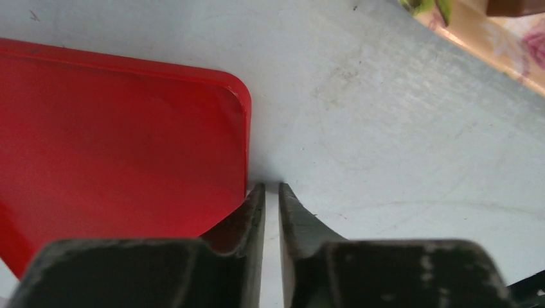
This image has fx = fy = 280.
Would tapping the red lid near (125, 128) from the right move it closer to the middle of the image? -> no
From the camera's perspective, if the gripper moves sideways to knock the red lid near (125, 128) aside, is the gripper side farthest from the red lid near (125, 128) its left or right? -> right
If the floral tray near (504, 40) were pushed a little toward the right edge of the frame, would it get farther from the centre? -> yes
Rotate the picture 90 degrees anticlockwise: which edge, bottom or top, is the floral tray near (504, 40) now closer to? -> top
